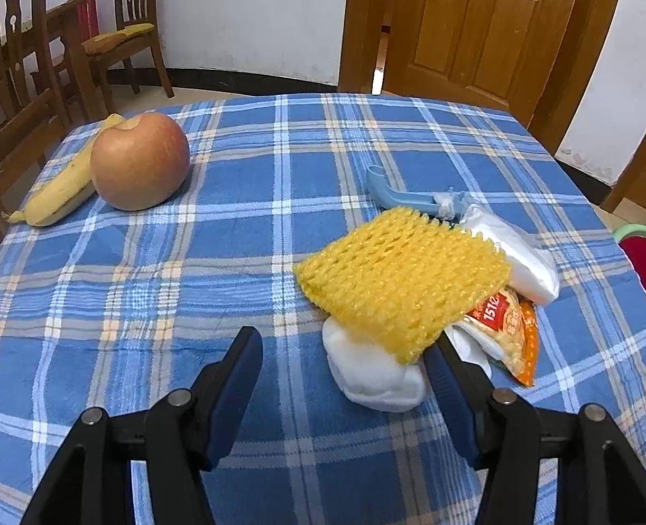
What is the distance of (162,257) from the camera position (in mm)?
184

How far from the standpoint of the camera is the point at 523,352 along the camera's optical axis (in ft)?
0.47

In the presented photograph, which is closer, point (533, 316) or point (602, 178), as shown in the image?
point (533, 316)

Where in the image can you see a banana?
[62, 195]

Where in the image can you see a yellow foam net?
(404, 278)

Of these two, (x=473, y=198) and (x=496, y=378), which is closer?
(x=496, y=378)

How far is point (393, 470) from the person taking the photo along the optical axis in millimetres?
121

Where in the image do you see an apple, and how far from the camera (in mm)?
(138, 160), 171 mm

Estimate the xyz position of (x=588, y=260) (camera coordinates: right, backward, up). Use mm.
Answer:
(211, -197, -1)

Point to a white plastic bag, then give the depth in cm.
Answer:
(519, 249), 15.0 cm

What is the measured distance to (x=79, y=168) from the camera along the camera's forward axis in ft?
0.63

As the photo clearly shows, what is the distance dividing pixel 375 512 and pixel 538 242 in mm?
211

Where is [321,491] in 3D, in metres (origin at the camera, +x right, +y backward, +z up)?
(-0.003, -0.115, -0.099)

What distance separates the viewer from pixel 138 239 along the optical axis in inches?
7.55

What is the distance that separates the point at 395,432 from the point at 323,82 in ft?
4.77

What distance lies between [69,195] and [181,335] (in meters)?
0.15

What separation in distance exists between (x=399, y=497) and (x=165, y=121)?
0.823 feet

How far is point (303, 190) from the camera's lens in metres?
0.23

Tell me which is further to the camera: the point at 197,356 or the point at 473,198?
the point at 473,198

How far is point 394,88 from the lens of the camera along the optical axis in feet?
4.87

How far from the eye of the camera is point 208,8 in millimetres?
1125

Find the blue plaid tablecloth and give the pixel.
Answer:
(148, 289)

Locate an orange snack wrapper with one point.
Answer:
(511, 327)
